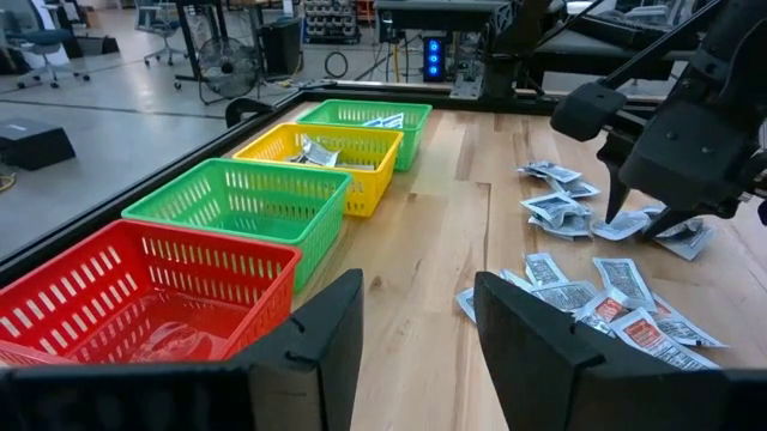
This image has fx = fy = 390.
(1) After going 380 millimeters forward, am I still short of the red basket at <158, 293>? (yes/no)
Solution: no
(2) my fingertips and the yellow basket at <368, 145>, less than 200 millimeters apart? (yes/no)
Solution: no
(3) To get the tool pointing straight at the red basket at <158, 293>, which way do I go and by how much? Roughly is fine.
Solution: left 189 millimeters; down 102 millimeters
